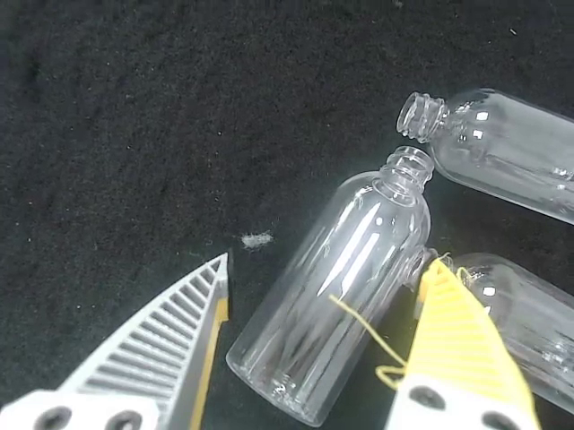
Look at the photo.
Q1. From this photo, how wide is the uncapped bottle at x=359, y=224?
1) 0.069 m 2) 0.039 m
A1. 2) 0.039 m

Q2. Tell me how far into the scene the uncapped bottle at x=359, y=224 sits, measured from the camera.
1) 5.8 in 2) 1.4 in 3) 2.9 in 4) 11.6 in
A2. 1) 5.8 in

